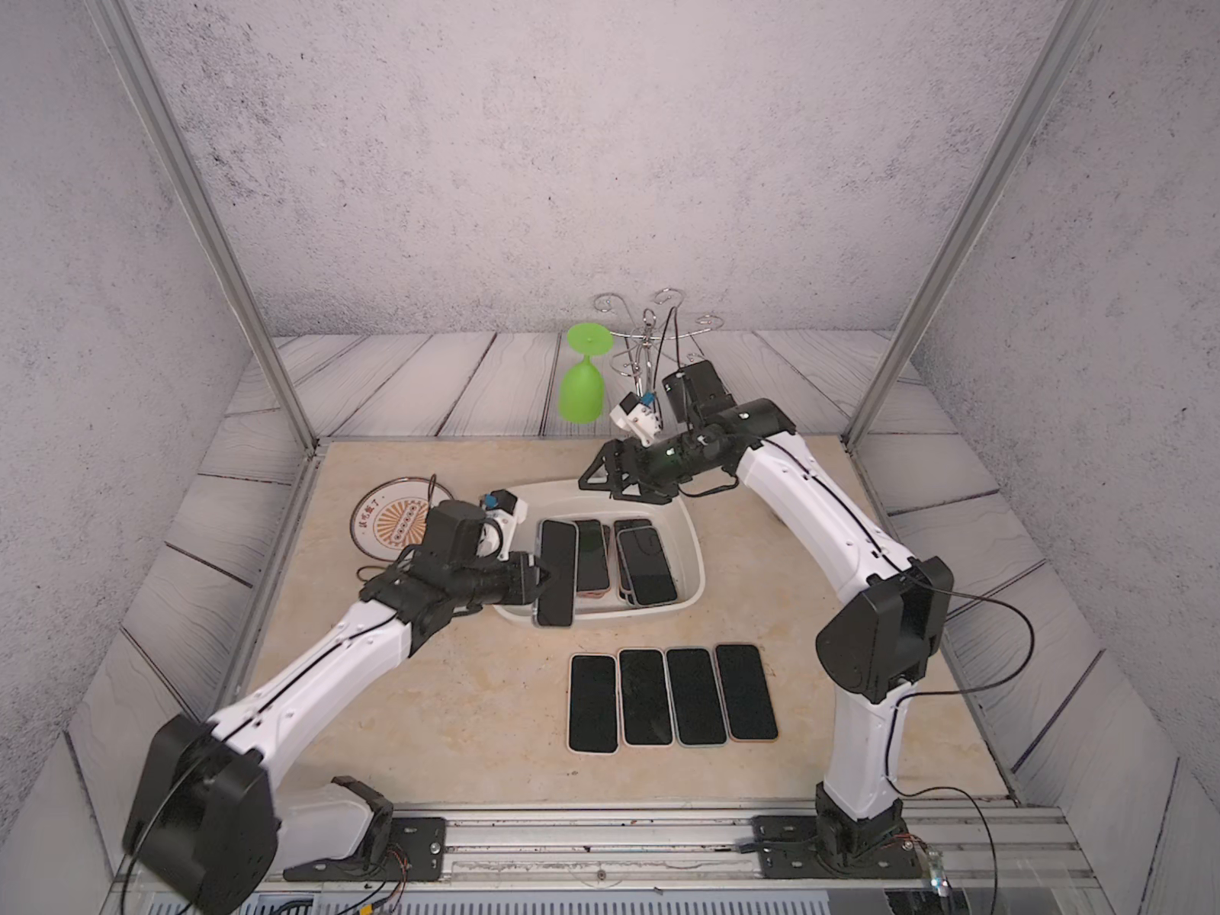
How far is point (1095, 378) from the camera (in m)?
0.717
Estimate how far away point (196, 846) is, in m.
0.415
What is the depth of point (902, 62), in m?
0.765
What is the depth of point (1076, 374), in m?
0.740
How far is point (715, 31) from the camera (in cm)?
74.2
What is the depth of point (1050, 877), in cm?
72.8
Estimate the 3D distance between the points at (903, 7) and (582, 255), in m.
0.507
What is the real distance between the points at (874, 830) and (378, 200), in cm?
106.8
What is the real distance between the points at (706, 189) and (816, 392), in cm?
50.6
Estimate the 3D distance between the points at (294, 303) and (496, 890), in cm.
96.8
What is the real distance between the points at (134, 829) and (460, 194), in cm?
86.1
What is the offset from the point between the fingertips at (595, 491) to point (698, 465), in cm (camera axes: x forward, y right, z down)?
-11.1, 11.8, -3.4
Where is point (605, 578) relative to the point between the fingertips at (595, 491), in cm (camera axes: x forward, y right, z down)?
16.3, 3.1, 15.1
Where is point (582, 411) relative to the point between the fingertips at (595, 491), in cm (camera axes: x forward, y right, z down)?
18.3, -0.7, -13.6
